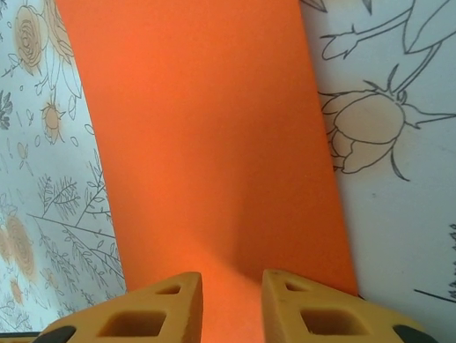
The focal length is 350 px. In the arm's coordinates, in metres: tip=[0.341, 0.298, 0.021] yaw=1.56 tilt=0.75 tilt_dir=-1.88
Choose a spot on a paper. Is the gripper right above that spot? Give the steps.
Paper: pixel (195, 109)
Where the gripper would land: (246, 279)
Error right in the picture ≈ -0.018 m
Error up in the picture ≈ 0.047 m
Picture right, in the arm's axes = (cos(yaw), sin(yaw)) = (cos(1.56), sin(1.56)) = (0.011, 1.000)
Picture up, in the arm's axes = (-sin(yaw), cos(yaw)) = (-1.000, 0.011)
Move = error right × picture right + error up × picture up = -0.018 × (0.011, 1.000) + 0.047 × (-1.000, 0.011) = (-0.047, -0.017) m
Goal = tip + move = (0.341, 0.298) + (-0.047, -0.017) = (0.294, 0.281) m
Distance to move = √((-0.047)² + (-0.017)²) = 0.050 m
Lined up (within 0.02 m)? 0.050 ≥ 0.02, so no
